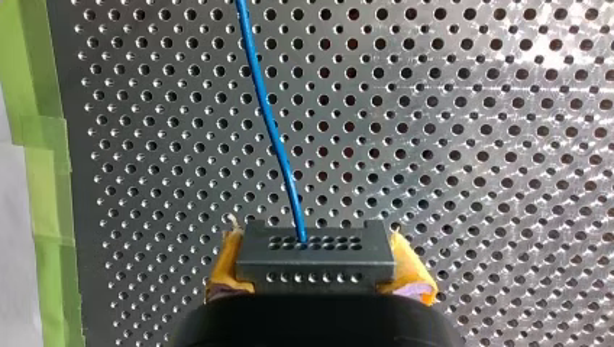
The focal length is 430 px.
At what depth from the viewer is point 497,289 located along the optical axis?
0.358 metres

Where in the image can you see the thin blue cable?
(268, 123)

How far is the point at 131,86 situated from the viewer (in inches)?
13.58

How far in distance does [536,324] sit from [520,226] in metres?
0.091

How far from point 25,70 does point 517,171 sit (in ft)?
1.294

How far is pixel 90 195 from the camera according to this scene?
1.232 ft

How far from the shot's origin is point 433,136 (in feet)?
1.080

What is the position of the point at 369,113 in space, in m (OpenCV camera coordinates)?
(0.046, -0.055, 0.330)

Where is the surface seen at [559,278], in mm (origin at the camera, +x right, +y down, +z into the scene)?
(200, 74, 349)

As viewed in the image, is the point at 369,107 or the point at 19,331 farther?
the point at 19,331

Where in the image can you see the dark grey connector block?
(314, 253)

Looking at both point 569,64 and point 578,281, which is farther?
point 578,281

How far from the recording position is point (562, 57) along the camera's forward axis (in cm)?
30.5

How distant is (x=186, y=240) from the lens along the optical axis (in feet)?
1.240

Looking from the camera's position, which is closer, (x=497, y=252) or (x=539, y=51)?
(x=539, y=51)

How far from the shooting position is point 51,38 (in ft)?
1.120

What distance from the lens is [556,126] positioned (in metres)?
0.318

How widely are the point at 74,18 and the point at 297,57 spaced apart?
0.175 metres

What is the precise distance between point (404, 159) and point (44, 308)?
0.361m
